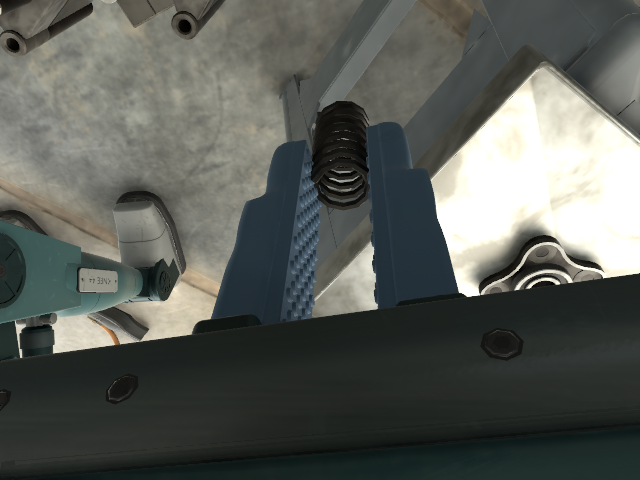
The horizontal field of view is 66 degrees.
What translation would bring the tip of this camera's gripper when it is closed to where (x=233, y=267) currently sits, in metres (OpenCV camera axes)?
(-0.025, 0.030, -0.047)

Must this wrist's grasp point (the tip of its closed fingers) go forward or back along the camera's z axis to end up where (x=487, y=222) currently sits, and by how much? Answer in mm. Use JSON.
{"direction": "forward", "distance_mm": 117}

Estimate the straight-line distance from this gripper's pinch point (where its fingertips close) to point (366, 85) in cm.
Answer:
62.2

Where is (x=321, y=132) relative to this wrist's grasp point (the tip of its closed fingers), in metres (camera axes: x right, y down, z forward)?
(-0.007, -0.010, 0.005)

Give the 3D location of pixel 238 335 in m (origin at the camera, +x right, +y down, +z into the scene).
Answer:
(-0.012, 0.014, 0.070)

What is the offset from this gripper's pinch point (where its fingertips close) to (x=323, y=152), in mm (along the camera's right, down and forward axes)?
(-6, -2, -4)

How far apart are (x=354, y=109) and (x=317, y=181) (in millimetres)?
43

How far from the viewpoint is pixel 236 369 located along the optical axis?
0.214 ft

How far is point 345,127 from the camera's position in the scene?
0.506ft

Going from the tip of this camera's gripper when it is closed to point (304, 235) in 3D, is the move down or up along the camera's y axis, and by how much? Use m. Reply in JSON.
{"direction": "down", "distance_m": 0.023}

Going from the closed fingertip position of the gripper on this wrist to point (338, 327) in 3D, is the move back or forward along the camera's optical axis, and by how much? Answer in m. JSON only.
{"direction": "back", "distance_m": 0.084}

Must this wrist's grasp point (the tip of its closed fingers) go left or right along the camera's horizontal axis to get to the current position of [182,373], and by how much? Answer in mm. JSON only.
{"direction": "left", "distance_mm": 26}

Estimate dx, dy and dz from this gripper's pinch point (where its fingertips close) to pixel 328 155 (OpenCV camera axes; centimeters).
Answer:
(-0.5, 0.0, -1.0)

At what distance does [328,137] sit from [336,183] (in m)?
0.016

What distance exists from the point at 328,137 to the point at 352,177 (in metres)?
0.018

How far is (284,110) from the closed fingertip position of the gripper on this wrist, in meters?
0.552

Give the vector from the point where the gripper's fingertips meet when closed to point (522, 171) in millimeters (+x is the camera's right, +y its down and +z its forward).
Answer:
(95, -10, 96)

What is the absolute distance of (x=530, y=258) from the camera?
0.900 feet

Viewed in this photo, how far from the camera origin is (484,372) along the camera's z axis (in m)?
0.056

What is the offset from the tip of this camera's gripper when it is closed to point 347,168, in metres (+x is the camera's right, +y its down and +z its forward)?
(0.002, 0.000, 0.016)
